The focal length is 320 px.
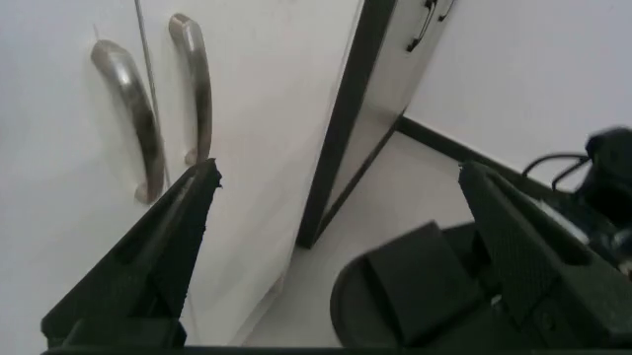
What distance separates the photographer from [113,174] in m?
0.20

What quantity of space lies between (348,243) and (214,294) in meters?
0.65

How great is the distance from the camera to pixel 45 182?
159mm

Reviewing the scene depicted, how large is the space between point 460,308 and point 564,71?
108.3 cm

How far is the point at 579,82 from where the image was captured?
98.5 cm

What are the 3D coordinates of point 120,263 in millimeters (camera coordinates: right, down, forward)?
(-48, 20, 80)

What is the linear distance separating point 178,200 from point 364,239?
971mm

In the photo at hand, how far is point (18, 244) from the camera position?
0.16 m

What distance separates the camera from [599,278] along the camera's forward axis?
72 millimetres

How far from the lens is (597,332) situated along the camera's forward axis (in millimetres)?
63

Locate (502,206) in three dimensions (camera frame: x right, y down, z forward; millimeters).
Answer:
(58, 8, 97)

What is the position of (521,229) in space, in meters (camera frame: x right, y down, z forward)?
(0.058, 0.013, 0.087)

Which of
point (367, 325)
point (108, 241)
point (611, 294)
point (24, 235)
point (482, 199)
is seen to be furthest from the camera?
point (367, 325)

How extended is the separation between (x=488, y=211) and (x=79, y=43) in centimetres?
18.8

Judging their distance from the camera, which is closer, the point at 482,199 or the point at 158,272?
the point at 158,272

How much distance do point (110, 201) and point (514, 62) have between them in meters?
1.22

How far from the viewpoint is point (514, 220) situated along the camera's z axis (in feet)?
0.30

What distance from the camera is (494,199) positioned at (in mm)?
101

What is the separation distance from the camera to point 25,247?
0.16 meters

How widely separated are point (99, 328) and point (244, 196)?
30.2 centimetres

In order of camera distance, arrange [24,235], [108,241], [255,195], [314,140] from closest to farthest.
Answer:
[24,235] → [108,241] → [255,195] → [314,140]

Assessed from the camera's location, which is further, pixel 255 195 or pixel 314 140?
pixel 314 140

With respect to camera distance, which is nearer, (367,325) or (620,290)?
(620,290)
